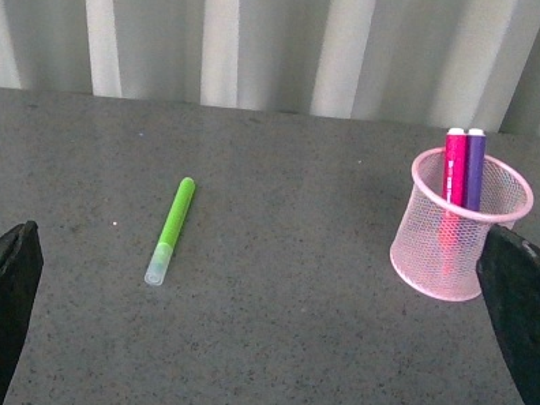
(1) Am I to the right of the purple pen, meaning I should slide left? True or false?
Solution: False
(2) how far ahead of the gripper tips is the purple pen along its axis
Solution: 31.2 centimeters
